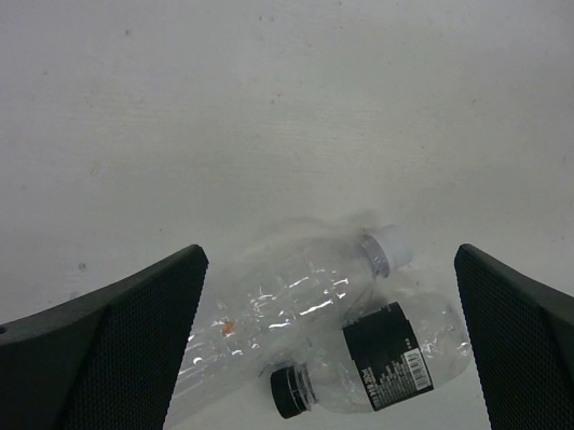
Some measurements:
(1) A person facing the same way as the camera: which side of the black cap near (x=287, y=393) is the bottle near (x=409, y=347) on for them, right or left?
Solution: Right
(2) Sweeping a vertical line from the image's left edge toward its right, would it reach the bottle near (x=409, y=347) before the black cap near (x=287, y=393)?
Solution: No
